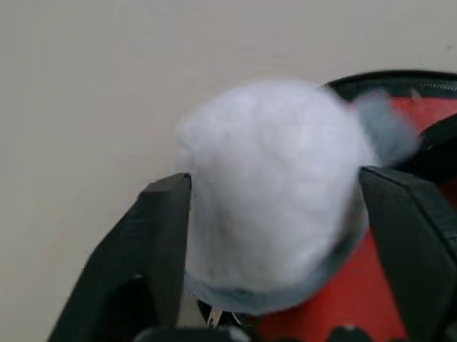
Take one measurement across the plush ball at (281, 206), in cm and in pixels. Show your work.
Actual span ≈ 7.1 cm
Edges: (273, 80), (288, 306)
Apparent span = √((288 − 273)² + (306 − 80)²) = 226 px
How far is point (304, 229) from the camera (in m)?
0.10
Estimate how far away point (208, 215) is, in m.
0.11
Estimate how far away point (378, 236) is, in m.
0.09
